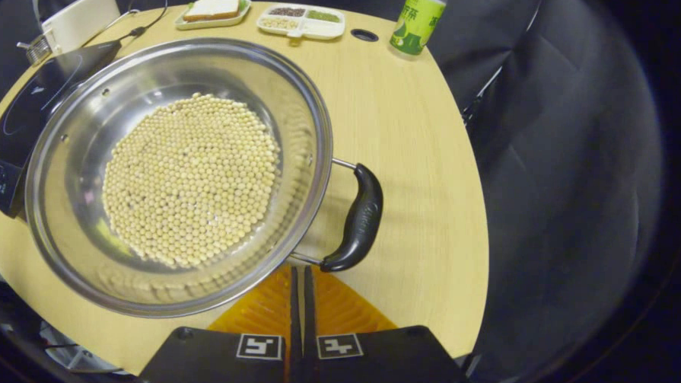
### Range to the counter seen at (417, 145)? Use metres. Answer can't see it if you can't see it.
Approximately 0.28m

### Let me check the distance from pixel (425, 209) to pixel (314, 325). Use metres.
Approximately 0.19m

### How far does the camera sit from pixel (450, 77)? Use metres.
Approximately 0.71m

